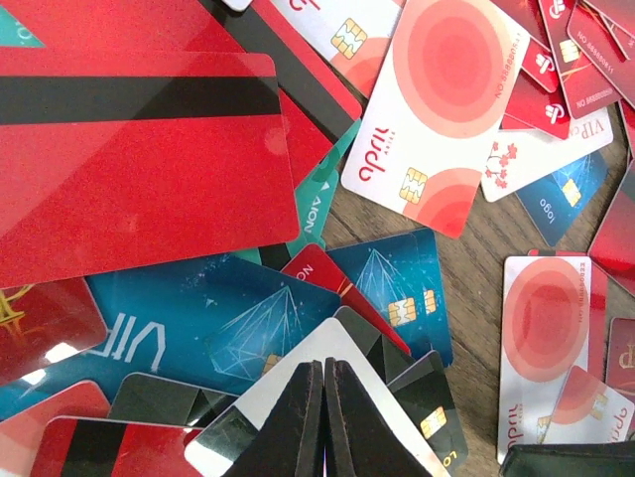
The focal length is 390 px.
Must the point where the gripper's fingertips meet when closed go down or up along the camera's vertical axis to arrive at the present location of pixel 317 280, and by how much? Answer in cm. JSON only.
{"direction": "up", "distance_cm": 2.3}

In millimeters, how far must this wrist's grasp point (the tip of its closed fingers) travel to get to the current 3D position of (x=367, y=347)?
31

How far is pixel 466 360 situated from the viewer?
5.93 inches

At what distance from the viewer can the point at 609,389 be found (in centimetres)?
18.4

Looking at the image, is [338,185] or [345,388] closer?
[345,388]

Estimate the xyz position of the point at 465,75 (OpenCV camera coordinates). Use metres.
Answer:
(0.053, -0.061, 0.142)

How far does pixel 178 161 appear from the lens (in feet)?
0.331

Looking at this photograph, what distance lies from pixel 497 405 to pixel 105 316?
14.8 centimetres

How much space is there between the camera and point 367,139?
12.9cm

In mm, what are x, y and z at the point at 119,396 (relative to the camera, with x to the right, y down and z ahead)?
(-51, 39, 97)

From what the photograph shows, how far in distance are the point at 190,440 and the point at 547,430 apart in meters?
0.152

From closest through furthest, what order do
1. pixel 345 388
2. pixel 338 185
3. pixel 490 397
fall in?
pixel 345 388 < pixel 338 185 < pixel 490 397

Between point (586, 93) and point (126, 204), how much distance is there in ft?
0.599

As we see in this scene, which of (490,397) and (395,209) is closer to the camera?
(395,209)

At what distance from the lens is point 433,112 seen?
138 millimetres

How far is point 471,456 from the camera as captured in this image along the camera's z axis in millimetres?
153

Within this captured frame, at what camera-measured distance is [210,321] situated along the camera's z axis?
0.346 feet

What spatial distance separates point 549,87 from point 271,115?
0.394ft

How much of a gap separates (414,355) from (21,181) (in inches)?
4.97

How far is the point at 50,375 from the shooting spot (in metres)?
0.092

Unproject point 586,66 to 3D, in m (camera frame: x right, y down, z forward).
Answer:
(0.113, -0.075, 0.163)

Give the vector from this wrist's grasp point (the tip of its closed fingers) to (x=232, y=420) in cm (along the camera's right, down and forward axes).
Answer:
(-2.5, 1.4, 0.9)

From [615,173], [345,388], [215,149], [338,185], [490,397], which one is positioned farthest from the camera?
[615,173]

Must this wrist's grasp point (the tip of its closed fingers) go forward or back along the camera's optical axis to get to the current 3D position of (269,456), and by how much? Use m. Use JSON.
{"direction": "back", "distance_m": 0.041}

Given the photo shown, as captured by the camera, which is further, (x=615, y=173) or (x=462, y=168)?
(x=615, y=173)

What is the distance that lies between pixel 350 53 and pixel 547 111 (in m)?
0.090

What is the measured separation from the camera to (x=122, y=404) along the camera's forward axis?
9.7 centimetres
